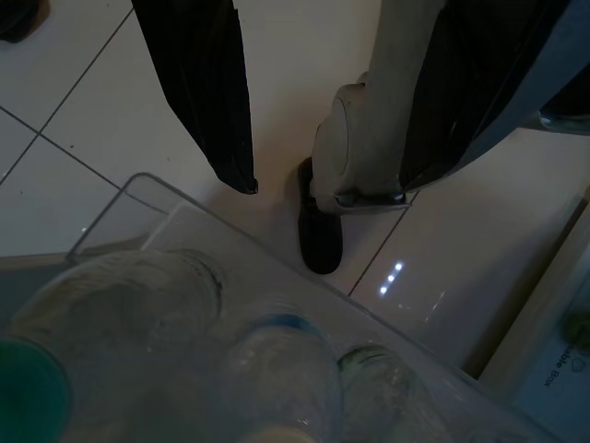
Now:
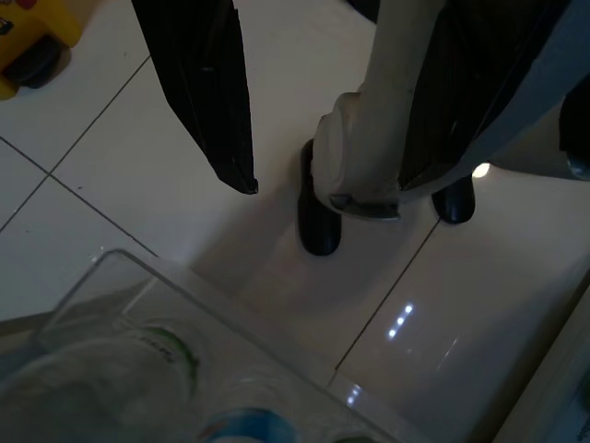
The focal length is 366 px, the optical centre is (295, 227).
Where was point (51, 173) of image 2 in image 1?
[40, 132]
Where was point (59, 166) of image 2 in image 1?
[48, 126]
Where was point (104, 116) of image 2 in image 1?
[93, 73]
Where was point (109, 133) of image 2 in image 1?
[99, 90]
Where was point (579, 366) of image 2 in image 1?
[560, 303]
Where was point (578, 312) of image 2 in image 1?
[558, 256]
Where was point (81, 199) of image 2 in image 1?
[73, 159]
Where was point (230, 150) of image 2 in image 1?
on the gripper
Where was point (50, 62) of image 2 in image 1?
[32, 14]
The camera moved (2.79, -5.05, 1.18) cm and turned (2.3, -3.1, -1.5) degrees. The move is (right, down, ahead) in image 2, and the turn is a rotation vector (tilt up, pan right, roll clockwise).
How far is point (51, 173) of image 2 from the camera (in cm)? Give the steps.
In image 1: (40, 132)
Lens distortion: small
With the camera's turn undone = (40, 132) rotated by (-2.3, 3.1, 1.5) degrees = (73, 144)
Disparity in y = 144 - 173 = -29 px
Pixels from centre = 144 - 227 = -83 px
Depth = (focal length * move down - pixels from centre * move ahead) / disparity = (366 * (-5.05) - (-83) * 1.18) / (-29) = (-1848.3 - (-97.94)) / (-29) = -1750.36 / (-29) = 60.4 cm
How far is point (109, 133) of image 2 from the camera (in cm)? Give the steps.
In image 1: (99, 90)
Lens distortion: small
With the camera's turn undone = (99, 90) rotated by (-2.3, 3.1, 1.5) degrees = (130, 105)
Disparity in y = 105 - 133 = -28 px
Pixels from centre = 105 - 227 = -122 px
Depth = (focal length * move down - pixels from centre * move ahead) / disparity = (366 * (-5.05) - (-122) * 1.18) / (-28) = (-1848.3 - (-143.96)) / (-28) = -1704.34 / (-28) = 60.9 cm
